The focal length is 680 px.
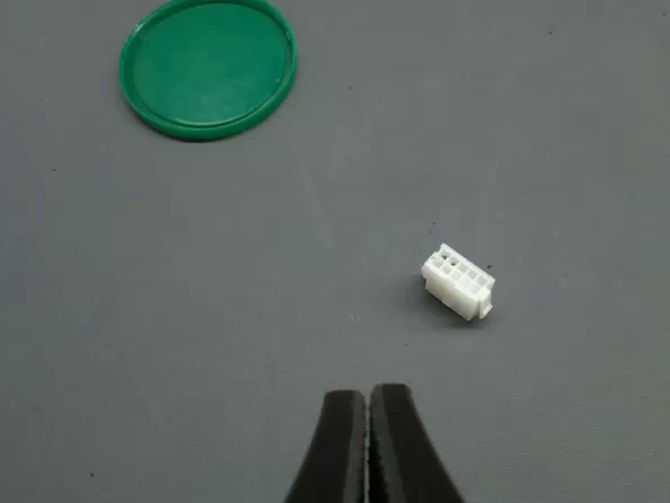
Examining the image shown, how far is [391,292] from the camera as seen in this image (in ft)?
0.917

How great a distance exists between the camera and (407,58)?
333 mm

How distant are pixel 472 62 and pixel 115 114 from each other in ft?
0.573

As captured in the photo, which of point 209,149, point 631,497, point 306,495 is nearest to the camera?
point 306,495

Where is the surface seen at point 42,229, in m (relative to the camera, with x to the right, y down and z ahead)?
(-0.133, -0.010, 0.313)

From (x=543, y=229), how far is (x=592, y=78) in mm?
83

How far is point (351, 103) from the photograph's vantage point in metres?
0.325

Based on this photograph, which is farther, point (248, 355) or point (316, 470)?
point (248, 355)

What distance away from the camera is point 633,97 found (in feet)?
1.011

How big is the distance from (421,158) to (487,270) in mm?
61

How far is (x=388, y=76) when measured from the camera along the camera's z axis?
12.99 inches

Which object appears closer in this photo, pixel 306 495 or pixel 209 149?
pixel 306 495

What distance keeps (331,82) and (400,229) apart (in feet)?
0.289

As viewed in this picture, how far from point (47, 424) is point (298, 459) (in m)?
0.101

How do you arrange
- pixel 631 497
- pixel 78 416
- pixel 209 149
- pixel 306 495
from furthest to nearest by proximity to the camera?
pixel 209 149
pixel 78 416
pixel 631 497
pixel 306 495

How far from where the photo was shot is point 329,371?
26.8 centimetres

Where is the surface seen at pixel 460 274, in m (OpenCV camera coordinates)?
(0.047, 0.009, 0.255)

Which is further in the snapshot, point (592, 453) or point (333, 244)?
point (333, 244)

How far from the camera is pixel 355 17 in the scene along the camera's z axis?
0.349 metres

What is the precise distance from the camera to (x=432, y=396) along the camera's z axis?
0.849ft

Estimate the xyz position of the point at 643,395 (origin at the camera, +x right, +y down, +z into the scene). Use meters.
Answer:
(0.112, 0.052, 0.250)

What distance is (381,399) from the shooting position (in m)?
0.158

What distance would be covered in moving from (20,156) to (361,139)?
165 mm
